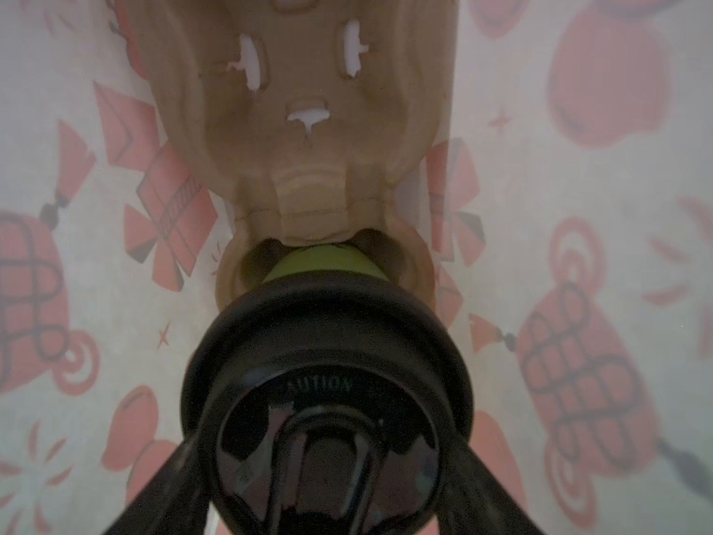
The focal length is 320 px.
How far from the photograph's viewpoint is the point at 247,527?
0.263ft

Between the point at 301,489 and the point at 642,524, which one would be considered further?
the point at 642,524

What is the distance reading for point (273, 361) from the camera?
72 mm

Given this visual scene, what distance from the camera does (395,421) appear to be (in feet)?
0.261

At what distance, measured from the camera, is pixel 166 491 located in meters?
0.065

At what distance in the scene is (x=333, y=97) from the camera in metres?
0.142

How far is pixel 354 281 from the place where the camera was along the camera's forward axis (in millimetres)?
87

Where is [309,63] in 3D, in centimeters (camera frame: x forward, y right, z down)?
(13.7, -2.1, -8.4)

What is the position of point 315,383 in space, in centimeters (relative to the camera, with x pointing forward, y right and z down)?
(7.5, -1.0, 2.6)

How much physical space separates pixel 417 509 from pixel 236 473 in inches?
1.87

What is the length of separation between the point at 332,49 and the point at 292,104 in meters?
0.027

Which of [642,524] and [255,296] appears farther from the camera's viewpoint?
[642,524]

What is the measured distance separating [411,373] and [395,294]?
0.066 ft

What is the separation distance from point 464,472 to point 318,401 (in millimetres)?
38

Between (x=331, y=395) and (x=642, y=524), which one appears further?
(x=642, y=524)

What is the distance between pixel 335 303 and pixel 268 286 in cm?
1.9

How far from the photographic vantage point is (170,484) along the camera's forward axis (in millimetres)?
67

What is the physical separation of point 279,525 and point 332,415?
0.032 metres

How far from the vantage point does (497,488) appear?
74mm

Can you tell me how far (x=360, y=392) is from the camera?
0.077 m

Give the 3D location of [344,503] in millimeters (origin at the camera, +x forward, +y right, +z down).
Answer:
(80, -3, 55)
